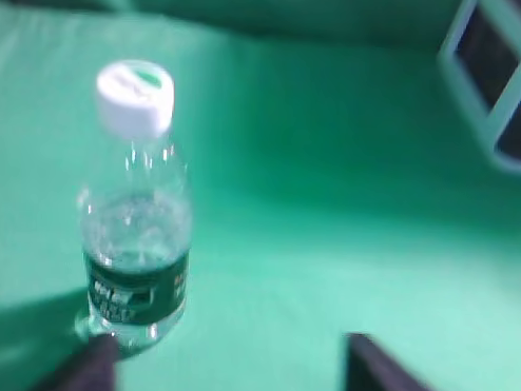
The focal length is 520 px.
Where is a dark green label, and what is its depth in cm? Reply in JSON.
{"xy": [126, 297], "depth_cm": 27.8}
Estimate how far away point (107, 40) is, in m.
0.615
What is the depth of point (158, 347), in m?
0.333
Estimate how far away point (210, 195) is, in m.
0.442
